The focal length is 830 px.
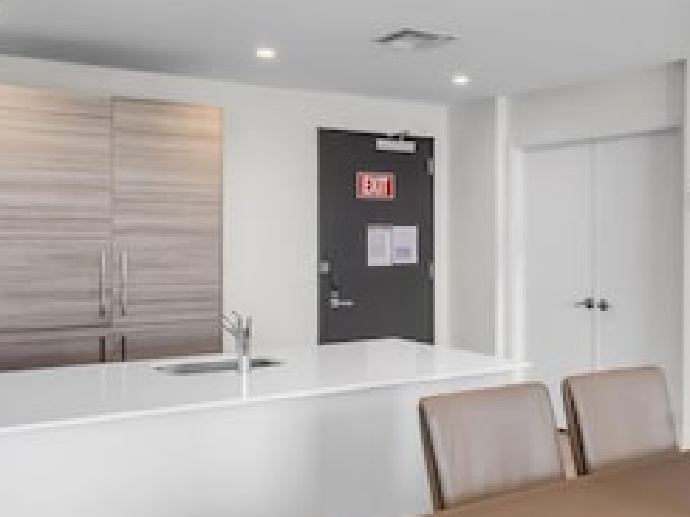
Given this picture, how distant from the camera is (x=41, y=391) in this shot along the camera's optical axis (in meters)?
2.78

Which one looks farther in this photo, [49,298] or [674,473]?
[49,298]

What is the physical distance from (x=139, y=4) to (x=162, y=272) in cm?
151

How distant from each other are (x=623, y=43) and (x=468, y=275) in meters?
2.46

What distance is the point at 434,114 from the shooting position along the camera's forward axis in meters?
6.35

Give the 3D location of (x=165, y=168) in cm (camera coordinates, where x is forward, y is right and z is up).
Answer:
(475, -93, 49)

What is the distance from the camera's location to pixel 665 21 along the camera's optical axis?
12.1ft

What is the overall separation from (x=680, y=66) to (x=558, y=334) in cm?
202

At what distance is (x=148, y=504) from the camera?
98.7 inches

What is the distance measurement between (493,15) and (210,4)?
1243mm

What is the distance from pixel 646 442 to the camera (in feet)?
7.85

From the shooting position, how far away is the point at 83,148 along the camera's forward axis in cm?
456

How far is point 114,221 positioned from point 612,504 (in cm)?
342

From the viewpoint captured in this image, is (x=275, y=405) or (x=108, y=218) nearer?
(x=275, y=405)

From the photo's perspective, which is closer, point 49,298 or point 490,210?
point 49,298

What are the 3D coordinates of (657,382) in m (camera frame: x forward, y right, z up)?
(2.47, 0.98, -0.39)

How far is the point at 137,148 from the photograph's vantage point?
4685 millimetres

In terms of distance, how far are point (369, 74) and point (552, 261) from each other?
181cm

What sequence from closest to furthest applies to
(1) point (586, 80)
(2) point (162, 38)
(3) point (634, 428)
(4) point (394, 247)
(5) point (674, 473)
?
(5) point (674, 473) → (3) point (634, 428) → (2) point (162, 38) → (1) point (586, 80) → (4) point (394, 247)

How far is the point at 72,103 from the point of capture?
4539mm

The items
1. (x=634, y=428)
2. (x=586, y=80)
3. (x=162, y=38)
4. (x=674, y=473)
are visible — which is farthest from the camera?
(x=586, y=80)

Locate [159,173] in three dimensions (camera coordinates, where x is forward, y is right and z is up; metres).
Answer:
(4.74, -0.96, 0.46)

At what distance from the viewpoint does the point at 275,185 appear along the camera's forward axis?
5724 mm
